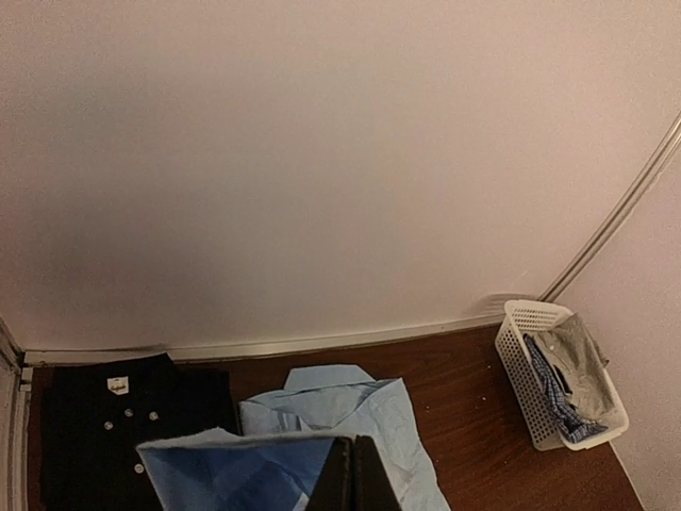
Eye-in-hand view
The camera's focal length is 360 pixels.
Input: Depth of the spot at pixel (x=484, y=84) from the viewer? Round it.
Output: Around 0.37 m.
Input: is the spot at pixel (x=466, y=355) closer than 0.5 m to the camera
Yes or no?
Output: no
